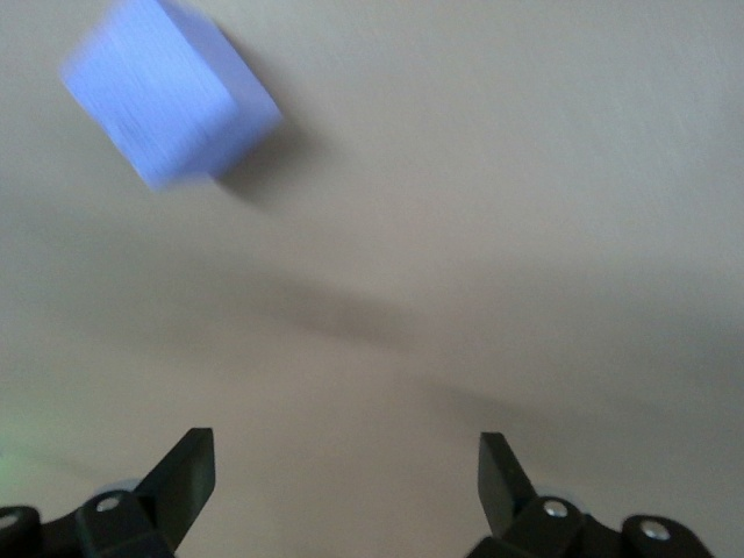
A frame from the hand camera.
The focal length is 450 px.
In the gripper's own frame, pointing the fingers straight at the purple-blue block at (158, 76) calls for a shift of 8 centimetres left and 15 centimetres up.
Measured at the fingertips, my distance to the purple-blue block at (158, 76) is 17 centimetres.
